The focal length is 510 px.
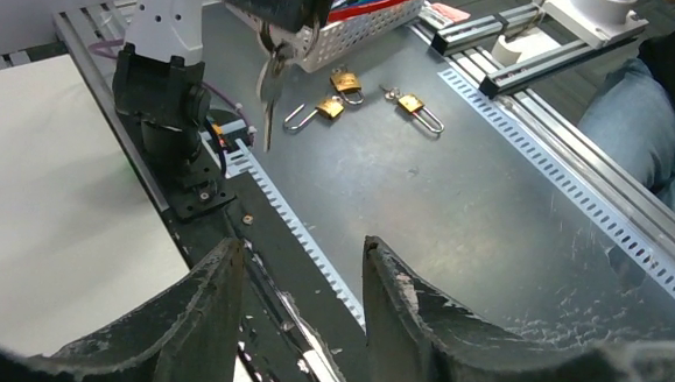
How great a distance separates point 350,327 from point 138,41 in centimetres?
34.1

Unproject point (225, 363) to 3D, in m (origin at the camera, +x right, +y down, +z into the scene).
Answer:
(-0.025, 0.038, 0.110)

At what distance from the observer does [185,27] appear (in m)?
0.451

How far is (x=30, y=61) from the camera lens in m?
0.661

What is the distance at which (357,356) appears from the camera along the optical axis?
0.487m

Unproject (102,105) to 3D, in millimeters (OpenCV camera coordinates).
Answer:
(-296, -108, 614)

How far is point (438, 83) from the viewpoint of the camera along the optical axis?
0.769 meters

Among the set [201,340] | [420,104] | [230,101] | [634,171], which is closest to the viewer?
[201,340]

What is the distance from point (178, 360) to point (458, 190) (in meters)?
0.599

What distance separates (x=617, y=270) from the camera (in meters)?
0.620

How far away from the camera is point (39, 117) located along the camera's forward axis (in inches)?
22.96

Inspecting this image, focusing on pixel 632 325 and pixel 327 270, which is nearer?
pixel 327 270

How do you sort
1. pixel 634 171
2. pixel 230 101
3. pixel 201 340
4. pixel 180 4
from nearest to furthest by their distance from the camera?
pixel 201 340
pixel 180 4
pixel 230 101
pixel 634 171

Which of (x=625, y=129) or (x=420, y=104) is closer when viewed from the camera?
(x=420, y=104)

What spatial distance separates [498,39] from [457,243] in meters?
0.416

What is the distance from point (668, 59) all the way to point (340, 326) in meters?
0.768

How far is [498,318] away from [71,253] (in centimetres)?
44.6

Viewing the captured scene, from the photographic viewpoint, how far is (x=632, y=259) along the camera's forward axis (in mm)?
635

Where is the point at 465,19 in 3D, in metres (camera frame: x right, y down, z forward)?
(0.217, -0.294, 0.868)

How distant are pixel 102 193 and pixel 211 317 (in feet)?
1.646

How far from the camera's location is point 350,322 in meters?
0.508

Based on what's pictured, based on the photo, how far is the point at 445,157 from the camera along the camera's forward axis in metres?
0.675

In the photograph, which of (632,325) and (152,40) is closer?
(152,40)
